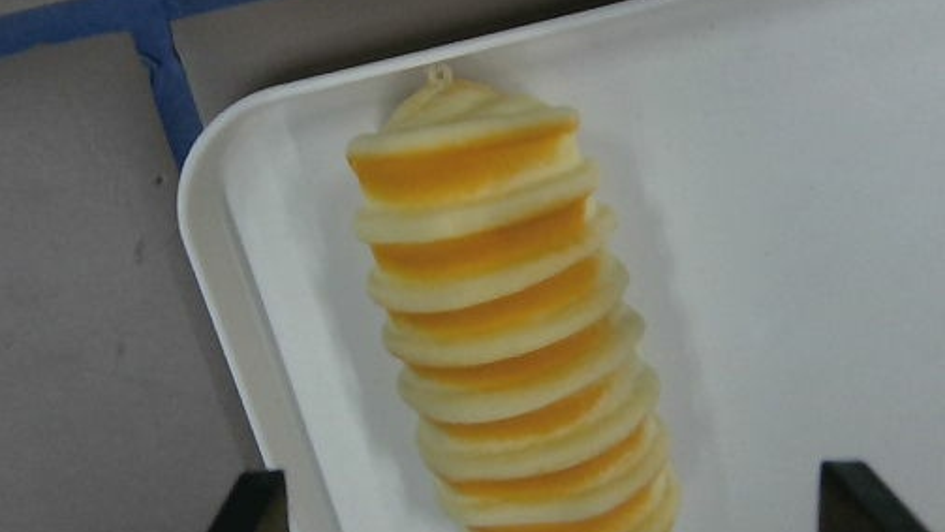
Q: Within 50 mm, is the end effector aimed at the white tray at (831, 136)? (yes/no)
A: No.
